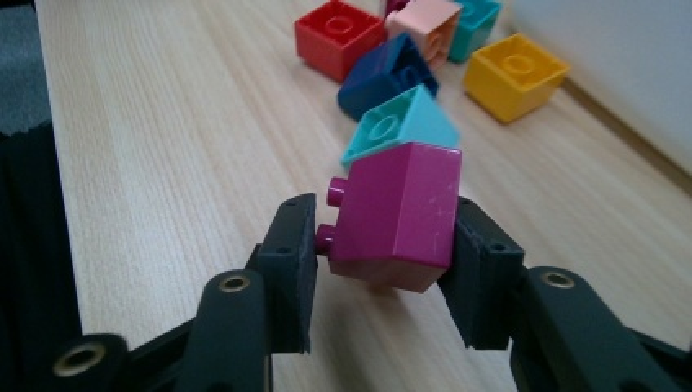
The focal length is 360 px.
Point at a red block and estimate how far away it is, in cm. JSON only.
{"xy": [340, 38], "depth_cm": 17.1}
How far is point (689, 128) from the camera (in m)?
0.139
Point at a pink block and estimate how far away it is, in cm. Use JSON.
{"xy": [425, 25], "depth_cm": 15.9}
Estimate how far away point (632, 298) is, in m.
0.126
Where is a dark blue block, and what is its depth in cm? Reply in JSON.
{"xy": [384, 75], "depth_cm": 14.4}
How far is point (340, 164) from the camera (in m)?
0.153
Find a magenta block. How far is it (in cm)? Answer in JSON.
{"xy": [400, 214], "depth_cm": 8.1}
